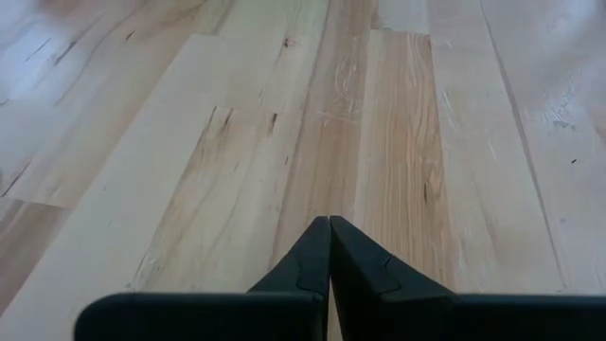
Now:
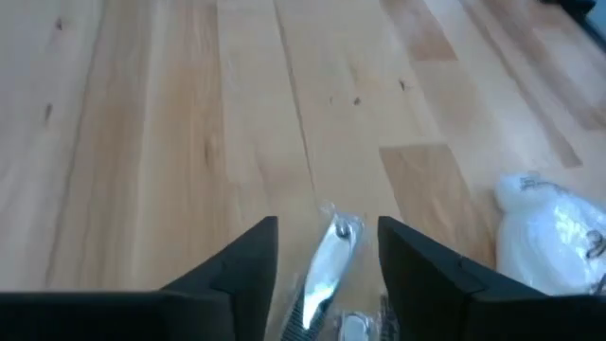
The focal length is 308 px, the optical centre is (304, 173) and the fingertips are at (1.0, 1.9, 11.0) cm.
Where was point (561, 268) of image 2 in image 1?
out of view
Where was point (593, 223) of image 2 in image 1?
out of view
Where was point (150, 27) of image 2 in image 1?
[364, 53]
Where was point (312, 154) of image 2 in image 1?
[554, 221]
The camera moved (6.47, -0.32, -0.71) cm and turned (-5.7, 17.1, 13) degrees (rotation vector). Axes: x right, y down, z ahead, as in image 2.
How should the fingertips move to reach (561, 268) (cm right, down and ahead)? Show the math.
In image 1: out of view, so can't triangulate
Estimated depth: about 12.3 cm
Right of the camera: about 10.4 cm
Down from the camera: about 3.9 cm
Offset = (right, down, depth) - fingertips = (10.4, 3.9, 12.3) - (1.0, 1.9, 11.0) = (9.4, 2.0, 1.3) cm
Between the fingers? no
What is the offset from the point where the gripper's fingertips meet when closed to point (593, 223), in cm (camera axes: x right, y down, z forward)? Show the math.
In image 1: out of view, so can't triangulate
Estimated depth: about 13.5 cm
Right of the camera = (x - centre x) * depth / focal length = (593 - 304) * 13.5 / 308 = 12.7 cm
Down from the camera = (y - centre y) * depth / focal length = (223 - 173) * 13.5 / 308 = 2.2 cm
Offset = (right, down, depth) - fingertips = (12.7, 2.2, 13.5) - (1.0, 1.9, 11.0) = (11.7, 0.3, 2.5) cm
Between the fingers? no
